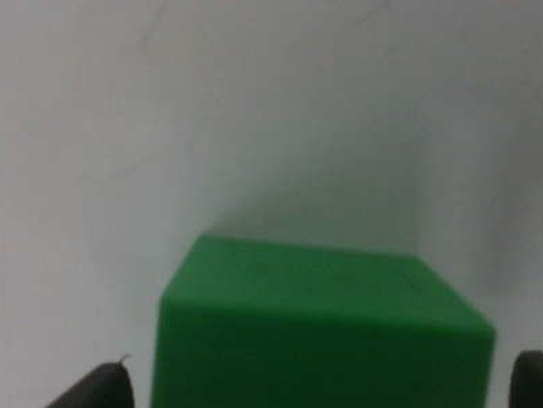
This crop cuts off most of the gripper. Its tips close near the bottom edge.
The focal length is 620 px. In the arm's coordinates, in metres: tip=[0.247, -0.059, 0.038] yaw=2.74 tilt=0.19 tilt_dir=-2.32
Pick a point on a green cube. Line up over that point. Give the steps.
Green cube: at (322, 370)
Spot straight below the gripper: (327, 398)
Gap right in the image ~ -0.002 m
Gap up in the image ~ 0.013 m
Image right, in the arm's axes = (cos(yaw), sin(yaw)) = (cos(2.74), sin(2.74)) = (-0.920, 0.391)
Image up, in the arm's axes = (-sin(yaw), cos(yaw)) = (-0.391, -0.920)
Move = gap right * image right + gap up * image up = -0.002 * (-0.920, 0.391) + 0.013 * (-0.391, -0.920) = (-0.003, -0.013) m
Goal = tip + move = (0.247, -0.059) + (-0.003, -0.013) = (0.244, -0.072) m
Distance to move = sqrt((-0.003)**2 + (-0.013)**2) = 0.013 m
Already lined up (within 0.02 m)? 0.013 < 0.02, so yes
